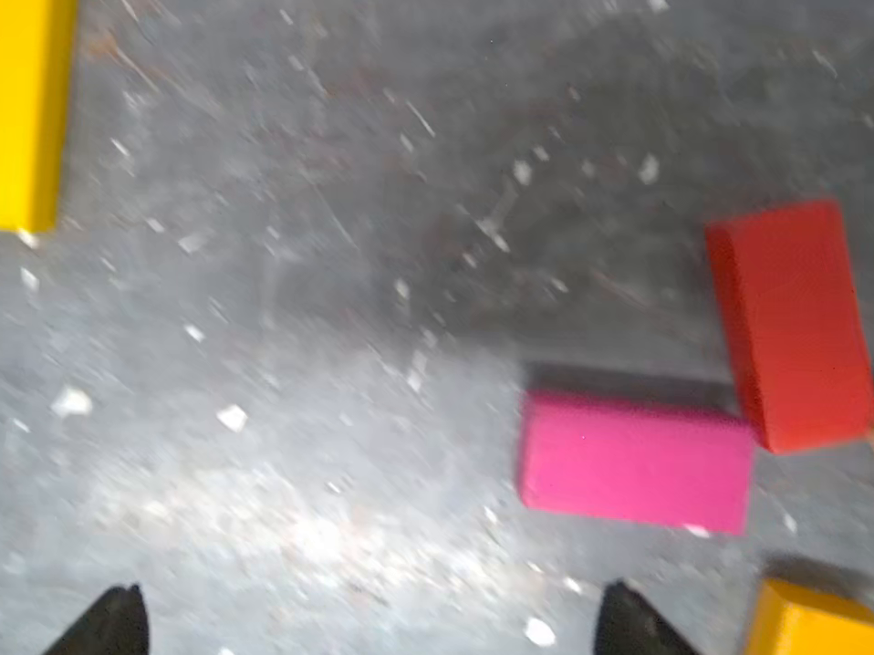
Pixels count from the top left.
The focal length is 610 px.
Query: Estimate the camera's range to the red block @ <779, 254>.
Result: ~6 in
